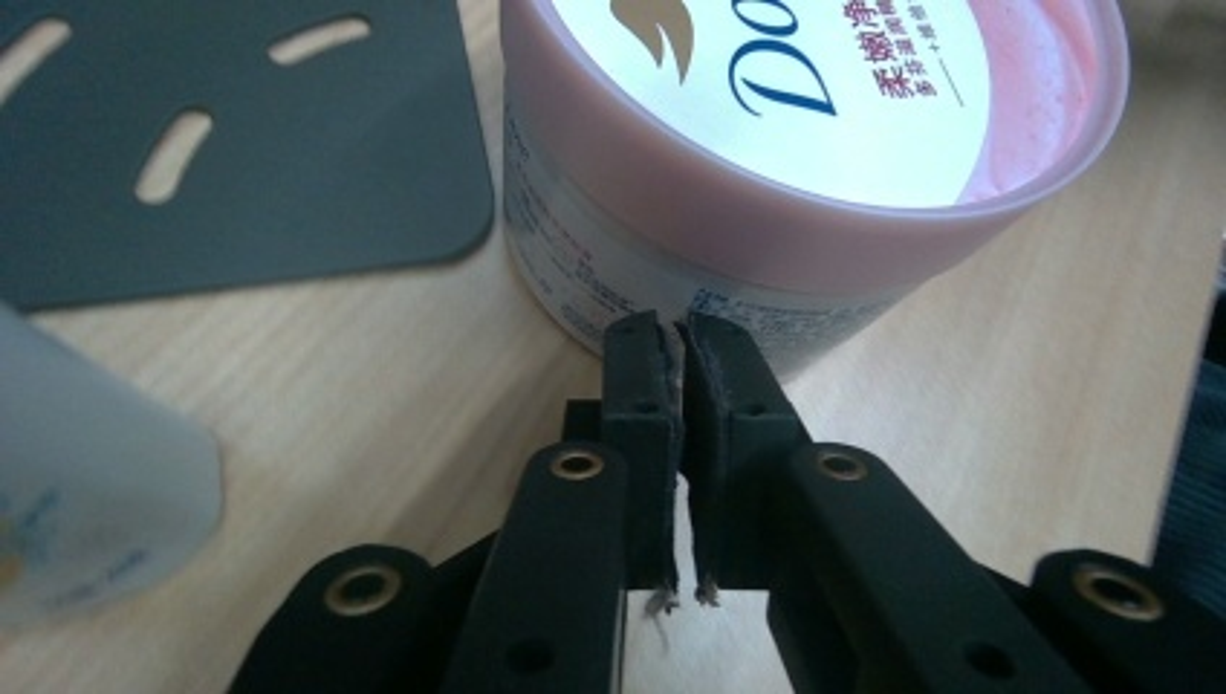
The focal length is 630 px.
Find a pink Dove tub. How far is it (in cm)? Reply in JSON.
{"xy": [773, 151], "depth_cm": 8.0}
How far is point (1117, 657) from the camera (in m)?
0.050
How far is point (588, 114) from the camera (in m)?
0.072
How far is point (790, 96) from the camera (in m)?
0.077
